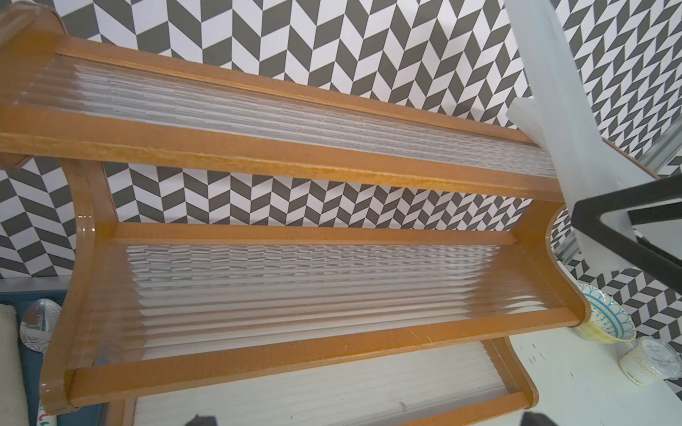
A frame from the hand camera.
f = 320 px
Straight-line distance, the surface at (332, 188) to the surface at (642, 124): 0.573 metres.
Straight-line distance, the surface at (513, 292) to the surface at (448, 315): 0.113 metres.
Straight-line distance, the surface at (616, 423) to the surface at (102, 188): 0.709 metres.
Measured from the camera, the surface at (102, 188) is 0.241 metres away.
